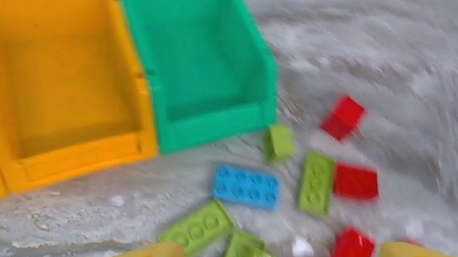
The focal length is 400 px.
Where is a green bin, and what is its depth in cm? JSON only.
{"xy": [199, 51], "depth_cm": 46.3}
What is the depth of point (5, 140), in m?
0.30
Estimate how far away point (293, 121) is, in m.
0.46
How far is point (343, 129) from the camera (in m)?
0.44
